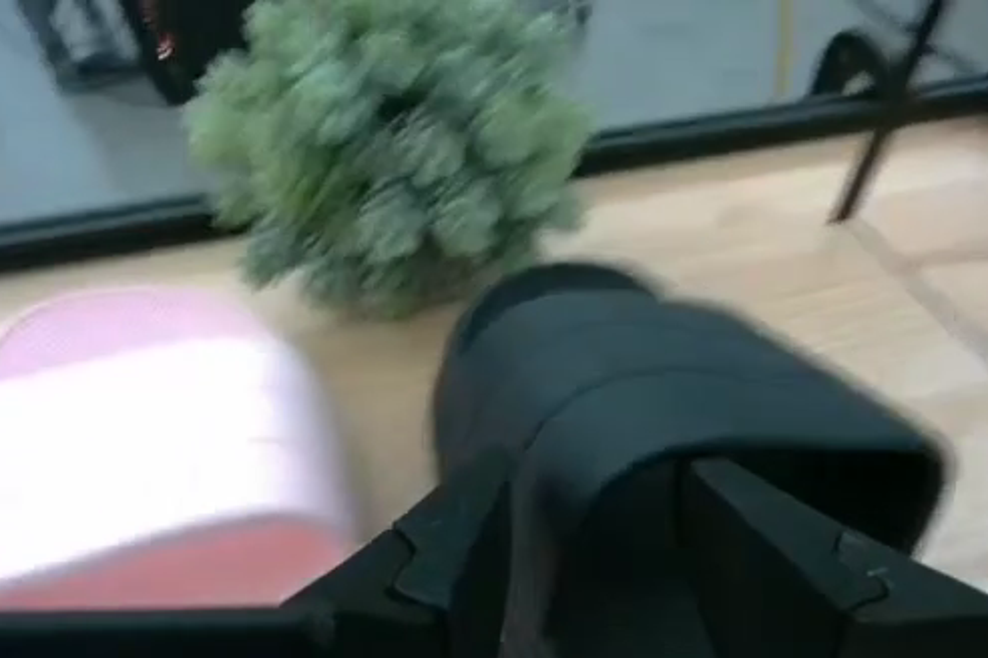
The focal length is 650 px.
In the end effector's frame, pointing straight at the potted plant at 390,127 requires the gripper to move up.
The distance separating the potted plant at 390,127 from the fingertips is 5.9 inches.
